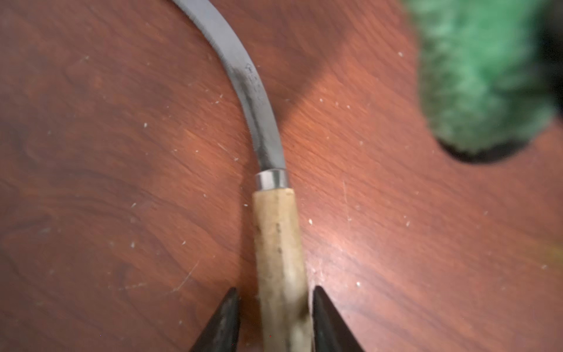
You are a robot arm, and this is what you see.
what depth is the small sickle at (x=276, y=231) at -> approximately 0.086m
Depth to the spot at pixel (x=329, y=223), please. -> approximately 0.111m
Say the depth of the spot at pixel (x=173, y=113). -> approximately 0.105m
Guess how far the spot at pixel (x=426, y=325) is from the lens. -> approximately 0.114m
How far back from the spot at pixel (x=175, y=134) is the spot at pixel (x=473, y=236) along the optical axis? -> approximately 0.021m
